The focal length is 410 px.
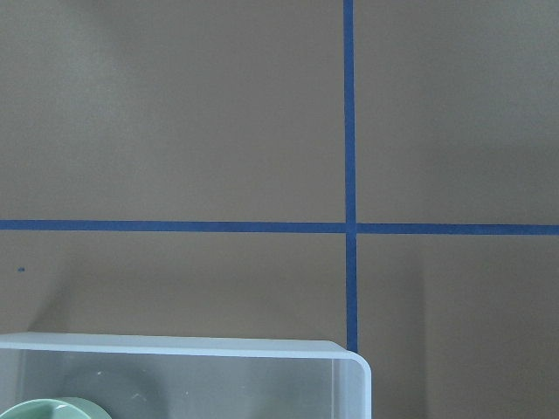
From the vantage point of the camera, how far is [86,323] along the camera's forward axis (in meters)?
0.383

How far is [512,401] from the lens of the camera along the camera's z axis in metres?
0.359

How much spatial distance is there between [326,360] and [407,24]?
0.340 meters

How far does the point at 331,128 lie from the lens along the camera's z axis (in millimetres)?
400

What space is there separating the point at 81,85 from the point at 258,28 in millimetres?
190

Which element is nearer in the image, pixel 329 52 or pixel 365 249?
pixel 365 249

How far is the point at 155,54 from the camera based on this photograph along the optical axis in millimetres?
418

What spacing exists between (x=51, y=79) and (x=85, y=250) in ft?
0.599

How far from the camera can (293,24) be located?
0.416m

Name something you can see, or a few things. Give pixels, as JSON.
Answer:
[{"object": "bowl", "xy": [51, 408]}]

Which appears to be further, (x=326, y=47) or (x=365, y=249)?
(x=326, y=47)

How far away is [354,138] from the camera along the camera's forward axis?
1.305 feet

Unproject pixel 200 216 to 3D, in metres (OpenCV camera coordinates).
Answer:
(-0.077, 0.005, 0.393)

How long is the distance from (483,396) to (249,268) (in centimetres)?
23.9

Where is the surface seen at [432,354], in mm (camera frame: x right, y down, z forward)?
(138, 129, 367)

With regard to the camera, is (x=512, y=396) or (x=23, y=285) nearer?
(x=512, y=396)

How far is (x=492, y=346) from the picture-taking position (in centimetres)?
36.6

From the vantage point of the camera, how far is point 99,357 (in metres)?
0.375
